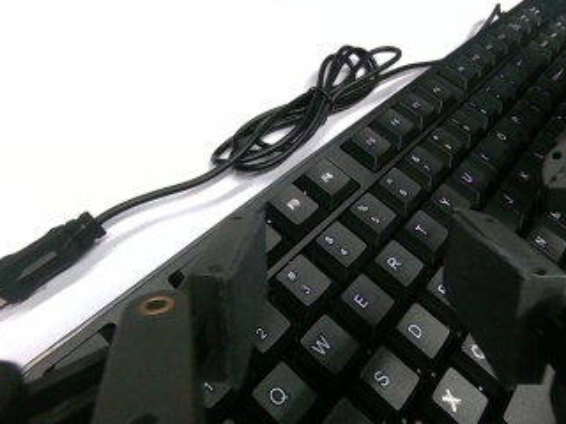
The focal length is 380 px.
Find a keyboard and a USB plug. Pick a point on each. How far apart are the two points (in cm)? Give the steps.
Keyboard: at (368, 357), depth ≈ 11.4 cm
USB plug: at (25, 269), depth ≈ 12.0 cm
Offset in the image plane ≈ 11.1 cm
Depth offset = 12.0 − 11.4 = 0.6 cm
Straight-line distance = √(offset in the image plane² + depth offset²) = √(11.1² + 0.6²) = 11.1 cm
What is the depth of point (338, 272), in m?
0.127
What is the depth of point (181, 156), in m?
0.168
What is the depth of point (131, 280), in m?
0.132
